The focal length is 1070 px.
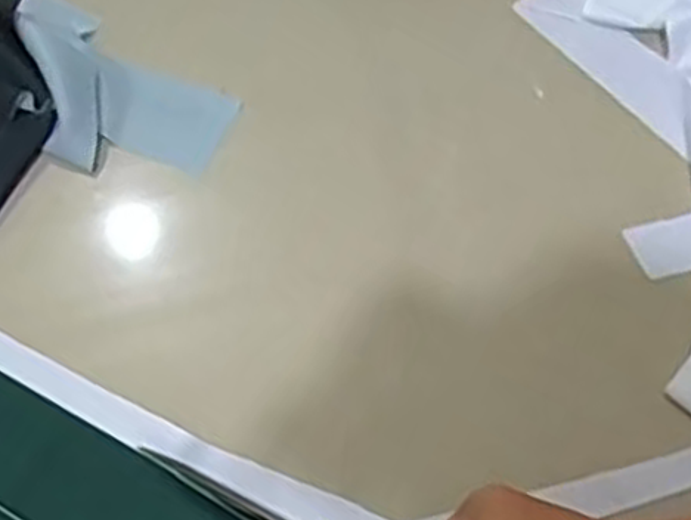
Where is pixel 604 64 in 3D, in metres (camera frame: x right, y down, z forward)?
(0.162, -0.123, 0.674)

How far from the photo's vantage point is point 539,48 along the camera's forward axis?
2.260 ft

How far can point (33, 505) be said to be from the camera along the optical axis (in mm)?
545

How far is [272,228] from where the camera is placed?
632 mm

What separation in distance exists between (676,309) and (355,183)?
19.7cm

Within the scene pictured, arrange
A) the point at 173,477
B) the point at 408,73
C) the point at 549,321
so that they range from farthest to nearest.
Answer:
the point at 408,73 > the point at 549,321 > the point at 173,477

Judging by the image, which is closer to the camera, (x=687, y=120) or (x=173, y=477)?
(x=173, y=477)

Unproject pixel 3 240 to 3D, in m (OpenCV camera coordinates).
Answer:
(-0.201, -0.012, 0.621)

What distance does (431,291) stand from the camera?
24.16 inches

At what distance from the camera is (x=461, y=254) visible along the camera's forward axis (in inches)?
24.48

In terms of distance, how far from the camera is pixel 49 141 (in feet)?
2.085

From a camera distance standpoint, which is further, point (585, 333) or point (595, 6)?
point (595, 6)

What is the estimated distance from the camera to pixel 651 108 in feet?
2.148

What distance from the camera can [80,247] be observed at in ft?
2.046

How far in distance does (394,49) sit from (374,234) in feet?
0.420

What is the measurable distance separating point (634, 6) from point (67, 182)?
1.220 feet

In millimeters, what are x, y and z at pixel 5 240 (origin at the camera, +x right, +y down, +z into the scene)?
(-200, -12, 621)

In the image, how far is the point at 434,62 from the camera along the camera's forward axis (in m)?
0.675

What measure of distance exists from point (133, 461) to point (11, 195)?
0.186 meters

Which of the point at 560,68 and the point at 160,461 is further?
the point at 560,68

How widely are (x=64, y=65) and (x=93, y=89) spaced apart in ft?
0.076

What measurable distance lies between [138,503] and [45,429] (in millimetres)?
67

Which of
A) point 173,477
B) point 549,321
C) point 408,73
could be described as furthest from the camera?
point 408,73
